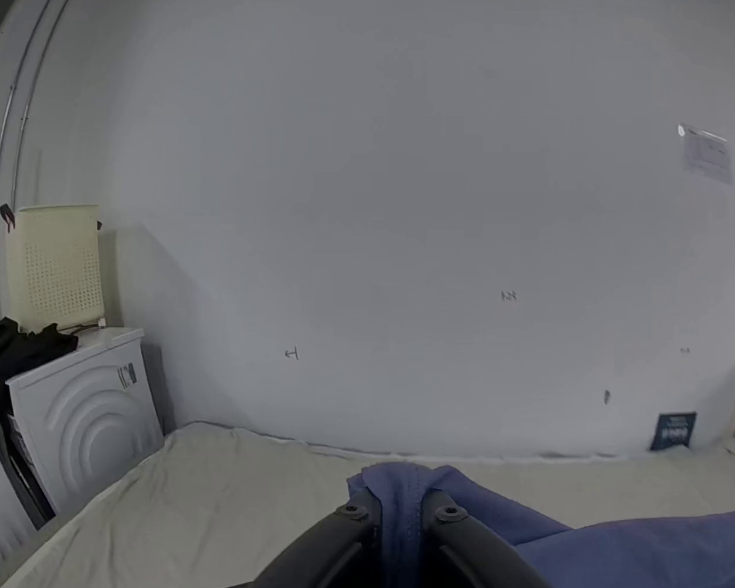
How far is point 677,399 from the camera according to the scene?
712 millimetres

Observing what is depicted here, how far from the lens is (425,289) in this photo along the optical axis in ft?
2.952

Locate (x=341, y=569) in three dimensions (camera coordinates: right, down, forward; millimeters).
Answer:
(-8, 60, 57)

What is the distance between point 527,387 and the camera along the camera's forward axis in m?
0.850

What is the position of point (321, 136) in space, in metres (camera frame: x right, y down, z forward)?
(-0.143, -0.464, 0.921)

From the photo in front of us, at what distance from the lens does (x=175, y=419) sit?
1.246 meters

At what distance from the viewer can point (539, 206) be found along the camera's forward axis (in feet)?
2.601

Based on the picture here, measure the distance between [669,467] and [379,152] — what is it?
4.131ft

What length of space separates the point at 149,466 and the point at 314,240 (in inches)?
32.89

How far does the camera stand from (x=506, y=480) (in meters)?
0.718

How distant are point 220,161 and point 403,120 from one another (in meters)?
0.609

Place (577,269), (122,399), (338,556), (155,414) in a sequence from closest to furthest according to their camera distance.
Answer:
(338,556) < (577,269) < (122,399) < (155,414)

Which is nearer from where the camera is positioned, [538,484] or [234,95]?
[538,484]

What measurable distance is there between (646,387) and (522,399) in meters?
0.416

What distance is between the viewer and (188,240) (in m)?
1.102

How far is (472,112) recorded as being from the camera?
2.641 feet

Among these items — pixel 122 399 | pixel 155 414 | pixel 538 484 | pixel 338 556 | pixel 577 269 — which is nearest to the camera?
pixel 338 556

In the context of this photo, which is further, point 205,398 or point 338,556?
point 205,398

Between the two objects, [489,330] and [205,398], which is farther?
[205,398]

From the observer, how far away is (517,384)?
856 mm

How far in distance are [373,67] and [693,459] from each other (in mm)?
1555

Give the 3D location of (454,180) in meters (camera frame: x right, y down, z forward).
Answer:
(0.224, -0.308, 0.844)

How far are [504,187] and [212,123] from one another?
97.4 cm
